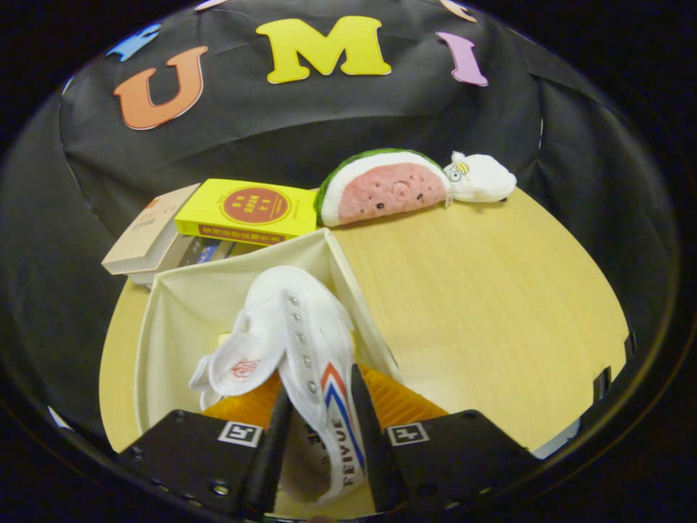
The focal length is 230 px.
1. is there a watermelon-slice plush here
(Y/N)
Y
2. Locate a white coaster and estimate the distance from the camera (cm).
Not in frame
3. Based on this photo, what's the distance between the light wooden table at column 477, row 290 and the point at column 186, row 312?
41.0 cm
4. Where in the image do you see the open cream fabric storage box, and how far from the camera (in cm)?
column 179, row 305, 20.9 cm
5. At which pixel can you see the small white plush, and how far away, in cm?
column 481, row 178, 44.3 cm
